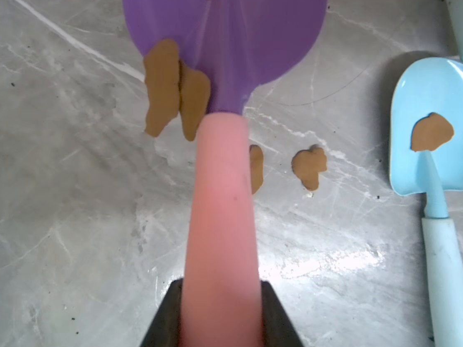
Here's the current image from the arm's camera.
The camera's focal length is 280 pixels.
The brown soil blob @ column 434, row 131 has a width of 29mm.
